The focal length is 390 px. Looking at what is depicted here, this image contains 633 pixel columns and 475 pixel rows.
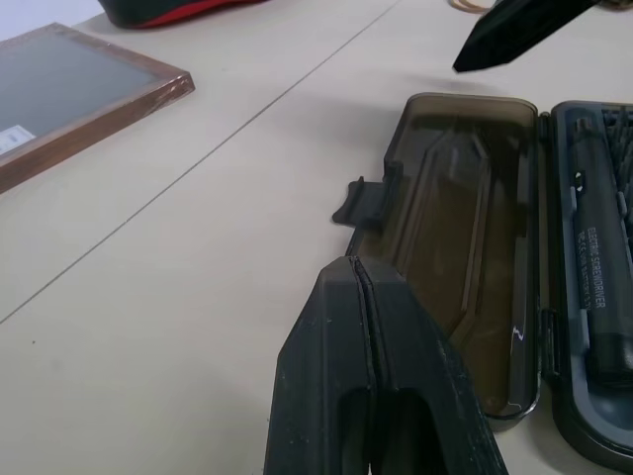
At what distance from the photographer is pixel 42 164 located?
0.28 metres

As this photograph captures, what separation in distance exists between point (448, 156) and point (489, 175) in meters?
0.03

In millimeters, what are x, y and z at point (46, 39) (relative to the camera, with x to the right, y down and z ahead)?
(-308, -229, 440)

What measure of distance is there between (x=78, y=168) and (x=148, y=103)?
3.30 inches

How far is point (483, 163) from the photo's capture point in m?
0.22

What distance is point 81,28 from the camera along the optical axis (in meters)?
0.50

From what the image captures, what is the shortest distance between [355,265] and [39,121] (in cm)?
33.1

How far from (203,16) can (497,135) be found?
0.42 m

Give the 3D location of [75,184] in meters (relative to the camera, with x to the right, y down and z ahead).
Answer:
(-0.170, -0.039, 0.273)

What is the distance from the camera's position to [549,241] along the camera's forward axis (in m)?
0.18

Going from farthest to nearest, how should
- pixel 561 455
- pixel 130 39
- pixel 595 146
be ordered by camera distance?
1. pixel 130 39
2. pixel 595 146
3. pixel 561 455

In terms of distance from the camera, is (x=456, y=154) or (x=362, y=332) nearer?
(x=362, y=332)

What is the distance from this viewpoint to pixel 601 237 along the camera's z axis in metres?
0.17

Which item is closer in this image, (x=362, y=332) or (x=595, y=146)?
(x=362, y=332)

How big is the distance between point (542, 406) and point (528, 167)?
130mm

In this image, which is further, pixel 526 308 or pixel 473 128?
pixel 473 128

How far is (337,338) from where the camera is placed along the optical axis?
0.06 meters

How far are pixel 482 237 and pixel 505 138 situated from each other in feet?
0.28

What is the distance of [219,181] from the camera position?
25.7 cm

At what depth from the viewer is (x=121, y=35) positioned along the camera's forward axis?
470 mm

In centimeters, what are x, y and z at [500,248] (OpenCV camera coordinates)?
(8.5, 0.4, 18.0)

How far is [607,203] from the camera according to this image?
0.18 metres

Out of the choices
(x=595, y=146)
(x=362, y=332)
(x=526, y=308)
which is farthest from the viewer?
(x=595, y=146)
